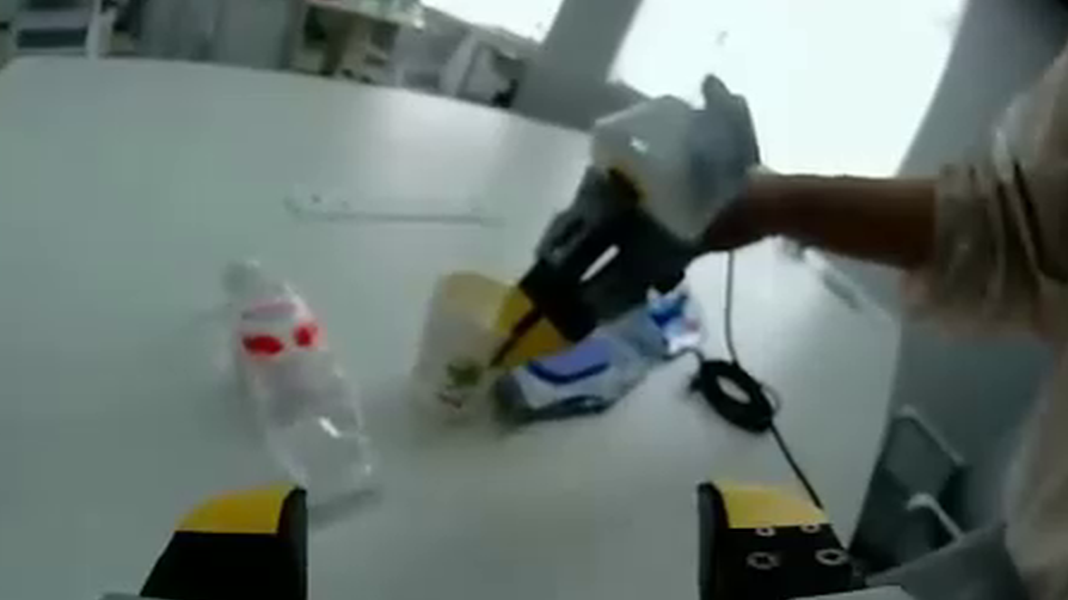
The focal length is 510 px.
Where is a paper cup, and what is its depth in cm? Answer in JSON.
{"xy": [459, 338], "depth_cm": 30.2}
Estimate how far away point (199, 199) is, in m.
0.435
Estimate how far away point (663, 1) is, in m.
2.572
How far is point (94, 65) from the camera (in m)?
0.623
